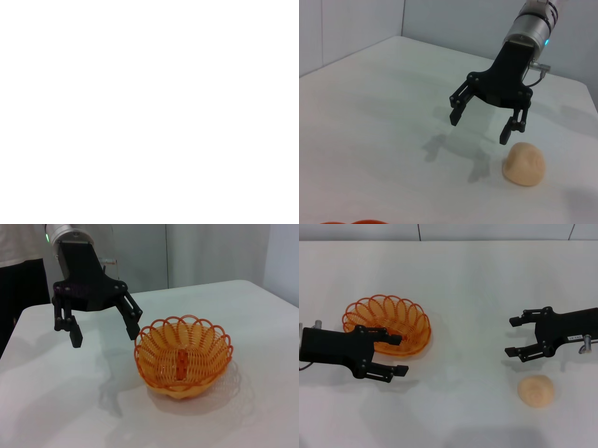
Question: What's farther from the viewpoint: pixel (x=574, y=11) or pixel (x=528, y=196)?
Answer: pixel (x=574, y=11)

Question: From pixel (x=528, y=196), how far is the pastry at (x=525, y=164) in metres?
Answer: 0.041 meters

Question: in the picture how much farther away pixel (x=502, y=173) is than pixel (x=546, y=217)
Give it in metres.
Answer: 0.057 meters

Question: If I drew a straight line from pixel (x=533, y=165) to pixel (x=530, y=216), how long would it be in metres?
Answer: 0.067 meters

Question: Depth to pixel (x=448, y=173), please. Give it in metres.
Answer: 0.395 meters

